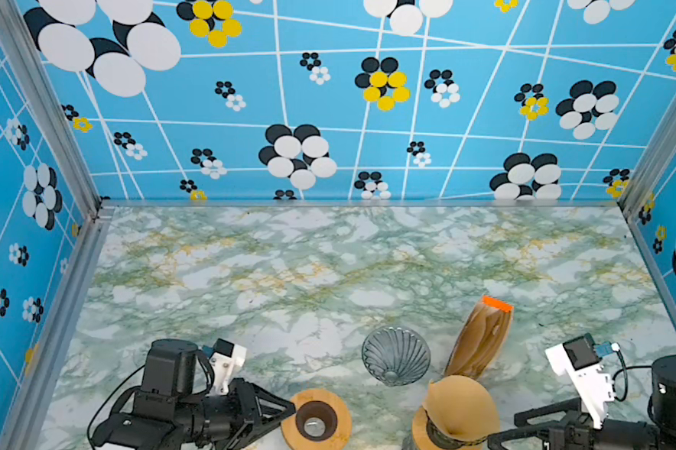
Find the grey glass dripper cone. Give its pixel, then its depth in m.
(393, 355), 0.952 m
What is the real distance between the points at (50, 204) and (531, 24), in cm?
96.1
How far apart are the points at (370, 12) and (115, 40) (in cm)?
44.3
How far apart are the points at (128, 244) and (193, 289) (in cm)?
19.0
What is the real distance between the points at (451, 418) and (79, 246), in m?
0.868
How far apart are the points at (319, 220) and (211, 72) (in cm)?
37.3
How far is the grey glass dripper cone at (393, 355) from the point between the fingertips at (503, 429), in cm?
31.9
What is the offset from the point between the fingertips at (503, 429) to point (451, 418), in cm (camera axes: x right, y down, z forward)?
-2.8, 2.8, 14.1
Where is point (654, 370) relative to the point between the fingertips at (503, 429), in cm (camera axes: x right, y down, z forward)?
10.4, -9.3, -12.0
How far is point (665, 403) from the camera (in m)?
0.519
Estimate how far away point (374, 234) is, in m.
1.187
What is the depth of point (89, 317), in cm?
105.5
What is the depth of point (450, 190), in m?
1.249
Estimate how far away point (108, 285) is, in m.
1.097
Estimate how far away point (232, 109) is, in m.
1.097
